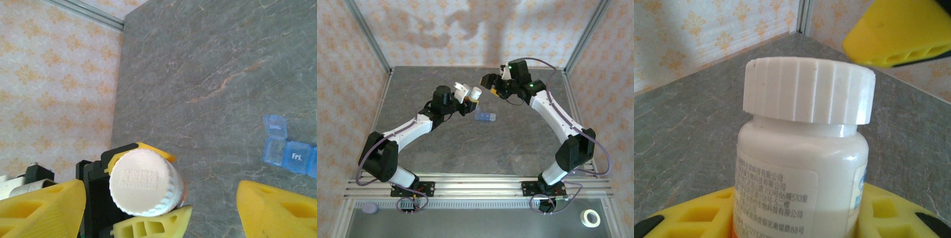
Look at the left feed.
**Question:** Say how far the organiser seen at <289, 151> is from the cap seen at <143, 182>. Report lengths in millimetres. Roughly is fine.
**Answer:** about 234 mm

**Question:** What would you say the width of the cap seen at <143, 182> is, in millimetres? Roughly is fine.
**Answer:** about 55 mm

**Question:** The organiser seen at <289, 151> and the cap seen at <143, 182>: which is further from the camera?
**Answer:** the organiser

